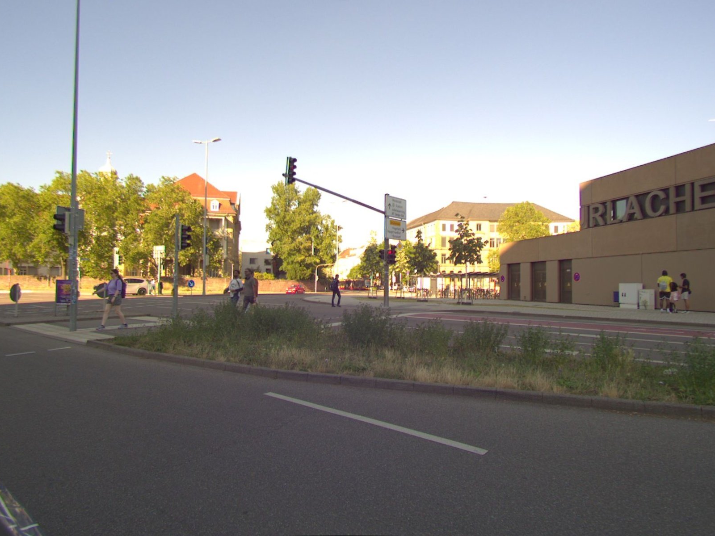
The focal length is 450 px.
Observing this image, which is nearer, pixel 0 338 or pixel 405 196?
pixel 0 338

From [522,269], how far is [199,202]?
58.6 m

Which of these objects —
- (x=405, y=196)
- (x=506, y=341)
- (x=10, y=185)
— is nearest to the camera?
(x=506, y=341)

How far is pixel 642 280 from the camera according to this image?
24.1 metres

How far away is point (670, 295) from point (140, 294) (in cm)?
3918

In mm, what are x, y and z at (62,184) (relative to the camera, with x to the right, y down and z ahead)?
(-45221, -12414, 67145)

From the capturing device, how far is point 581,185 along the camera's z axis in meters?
28.4

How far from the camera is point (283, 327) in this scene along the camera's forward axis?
10012 millimetres

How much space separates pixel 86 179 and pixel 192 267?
22039 mm

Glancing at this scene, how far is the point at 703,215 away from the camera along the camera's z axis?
21.0m

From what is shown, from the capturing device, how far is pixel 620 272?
1005 inches

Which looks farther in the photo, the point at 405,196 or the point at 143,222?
the point at 143,222

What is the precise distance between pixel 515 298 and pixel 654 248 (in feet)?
42.3

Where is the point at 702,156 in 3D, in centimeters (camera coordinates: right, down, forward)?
(1601, -503, 2110)

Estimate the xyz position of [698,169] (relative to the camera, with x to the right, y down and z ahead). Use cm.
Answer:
(1592, -447, 2126)

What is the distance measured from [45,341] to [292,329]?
6.12 metres

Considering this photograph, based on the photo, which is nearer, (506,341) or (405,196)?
(506,341)

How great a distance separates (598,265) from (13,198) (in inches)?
3120

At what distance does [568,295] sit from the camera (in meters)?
30.0

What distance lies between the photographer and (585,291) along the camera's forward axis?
28068mm

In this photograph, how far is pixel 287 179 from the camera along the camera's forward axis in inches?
724

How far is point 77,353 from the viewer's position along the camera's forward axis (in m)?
8.71

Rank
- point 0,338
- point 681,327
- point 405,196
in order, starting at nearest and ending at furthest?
point 0,338 → point 681,327 → point 405,196
